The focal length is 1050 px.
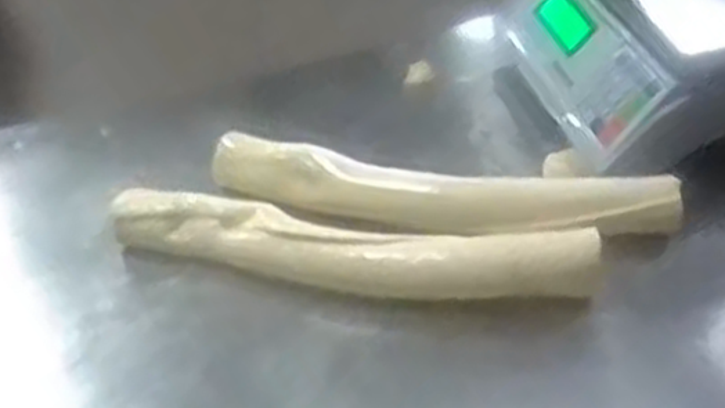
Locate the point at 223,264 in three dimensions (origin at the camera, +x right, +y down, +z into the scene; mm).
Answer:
(-101, 45, 829)

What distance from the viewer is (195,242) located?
32.75 inches

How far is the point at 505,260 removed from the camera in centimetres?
75.2

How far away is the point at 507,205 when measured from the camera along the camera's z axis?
0.818 m

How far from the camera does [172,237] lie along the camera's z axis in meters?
0.836

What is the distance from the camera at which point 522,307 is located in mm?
770

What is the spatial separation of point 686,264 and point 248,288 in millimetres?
340

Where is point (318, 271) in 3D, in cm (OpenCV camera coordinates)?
(-2.9, 4.9, 78.8)

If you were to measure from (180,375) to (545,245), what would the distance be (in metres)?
0.264

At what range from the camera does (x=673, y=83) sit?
825mm

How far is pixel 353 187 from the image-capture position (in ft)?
2.748

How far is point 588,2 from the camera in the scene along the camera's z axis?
3.087ft

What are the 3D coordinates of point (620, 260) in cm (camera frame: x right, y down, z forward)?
(20.5, 4.6, 82.1)

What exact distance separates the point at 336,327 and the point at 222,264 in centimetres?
11.4

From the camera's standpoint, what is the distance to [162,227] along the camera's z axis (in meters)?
0.836

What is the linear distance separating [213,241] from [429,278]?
0.556 feet
